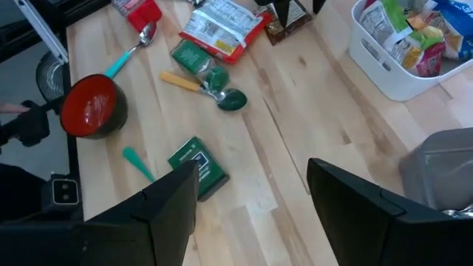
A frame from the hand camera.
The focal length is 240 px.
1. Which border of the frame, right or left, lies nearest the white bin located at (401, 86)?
right
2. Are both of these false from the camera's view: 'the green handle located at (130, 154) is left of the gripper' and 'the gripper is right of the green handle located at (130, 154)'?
no
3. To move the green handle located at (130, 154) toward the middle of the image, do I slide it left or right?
right
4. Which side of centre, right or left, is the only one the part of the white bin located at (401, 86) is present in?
right
